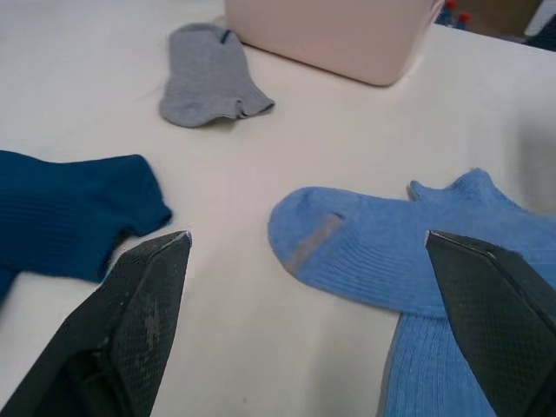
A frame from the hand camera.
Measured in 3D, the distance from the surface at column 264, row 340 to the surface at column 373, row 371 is 4.9 centimeters.
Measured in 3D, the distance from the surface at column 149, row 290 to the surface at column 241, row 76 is 29.9 centimeters.
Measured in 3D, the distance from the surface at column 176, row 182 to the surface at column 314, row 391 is 14.8 centimeters.
